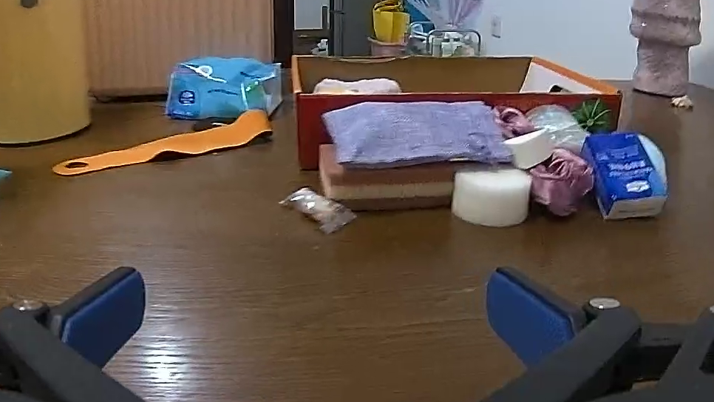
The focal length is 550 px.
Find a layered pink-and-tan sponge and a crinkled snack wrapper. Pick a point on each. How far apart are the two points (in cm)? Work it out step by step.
Layered pink-and-tan sponge: pixel (390, 186), depth ≈ 40.6 cm
Crinkled snack wrapper: pixel (318, 209), depth ≈ 38.6 cm
Offset in the image plane ≈ 5.5 cm
Depth offset = 40.6 − 38.6 = 2.0 cm
Straight-line distance = √(offset in the image plane² + depth offset²) = √(5.5² + 2.0²) = 5.9 cm
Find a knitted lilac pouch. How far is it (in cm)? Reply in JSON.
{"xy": [412, 132], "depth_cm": 41.1}
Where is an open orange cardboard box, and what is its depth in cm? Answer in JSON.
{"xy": [313, 115], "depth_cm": 47.4}
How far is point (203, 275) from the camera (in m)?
0.324
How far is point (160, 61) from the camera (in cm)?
74.5
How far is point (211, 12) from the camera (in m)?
0.733
